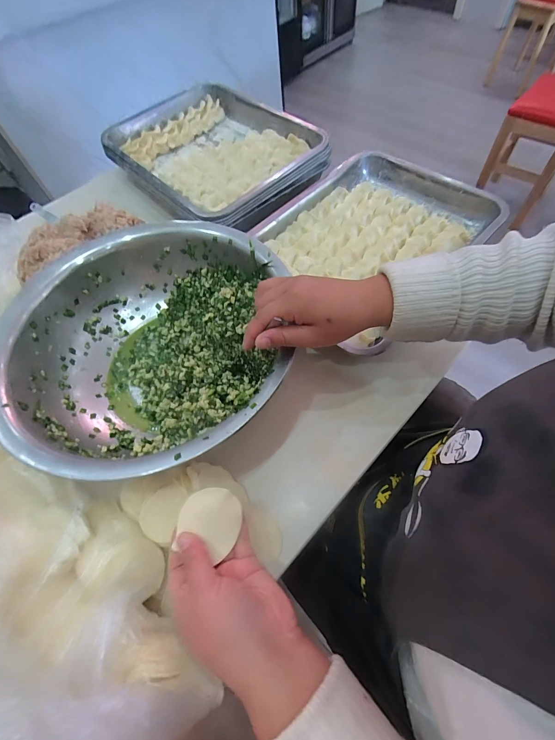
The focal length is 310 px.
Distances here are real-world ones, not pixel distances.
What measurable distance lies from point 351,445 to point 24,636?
1.110 feet

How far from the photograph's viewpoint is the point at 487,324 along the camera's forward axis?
29.5 centimetres

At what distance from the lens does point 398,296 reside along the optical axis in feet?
0.920

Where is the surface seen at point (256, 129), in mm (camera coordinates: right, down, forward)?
(-39, -502, 691)

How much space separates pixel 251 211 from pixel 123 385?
34.0cm

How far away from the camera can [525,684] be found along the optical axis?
0.388ft

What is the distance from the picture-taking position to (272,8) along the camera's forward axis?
1.532 m

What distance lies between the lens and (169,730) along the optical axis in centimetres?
20.6

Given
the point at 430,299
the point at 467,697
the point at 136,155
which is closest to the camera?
the point at 467,697

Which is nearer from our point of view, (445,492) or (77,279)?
(445,492)

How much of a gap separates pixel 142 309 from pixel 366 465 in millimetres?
397

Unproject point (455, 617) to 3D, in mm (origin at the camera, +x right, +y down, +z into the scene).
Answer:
(95, 131, 154)

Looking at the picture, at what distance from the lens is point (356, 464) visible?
361mm

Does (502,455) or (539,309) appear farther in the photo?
(539,309)

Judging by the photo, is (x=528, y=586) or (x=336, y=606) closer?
(x=528, y=586)

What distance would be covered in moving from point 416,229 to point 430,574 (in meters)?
0.494

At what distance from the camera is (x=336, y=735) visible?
0.170m

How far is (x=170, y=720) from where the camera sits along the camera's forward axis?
208mm

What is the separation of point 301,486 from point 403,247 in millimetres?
391

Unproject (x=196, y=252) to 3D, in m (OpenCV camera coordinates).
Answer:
(-0.115, -0.168, 0.471)

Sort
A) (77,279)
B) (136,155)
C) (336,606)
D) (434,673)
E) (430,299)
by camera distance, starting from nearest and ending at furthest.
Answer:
1. (434,673)
2. (430,299)
3. (336,606)
4. (77,279)
5. (136,155)

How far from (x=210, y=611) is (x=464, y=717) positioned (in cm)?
15.2

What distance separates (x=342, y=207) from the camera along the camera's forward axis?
1.820ft
